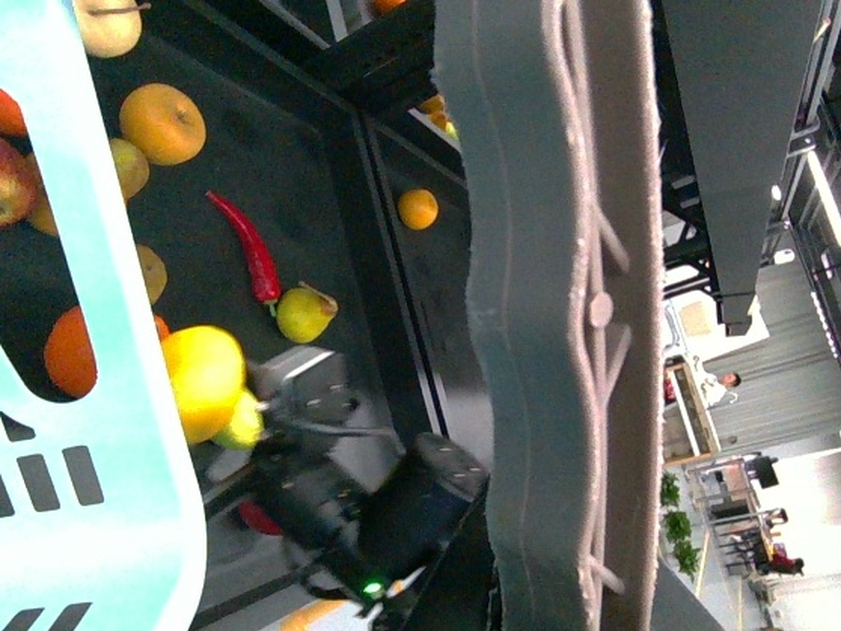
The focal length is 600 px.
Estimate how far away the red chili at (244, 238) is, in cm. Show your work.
Physical size ~ 13.9 cm
Edge pixels: (225, 197), (274, 301)
Apparent size = sqrt((274 - 225)**2 + (301 - 197)**2) = 115 px
Distance = focal length * physical size / apparent size = 600 * 13.9 / 115 = 72.5 cm
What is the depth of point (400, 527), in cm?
37.4
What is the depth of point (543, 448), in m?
0.064
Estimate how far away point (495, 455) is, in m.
0.067
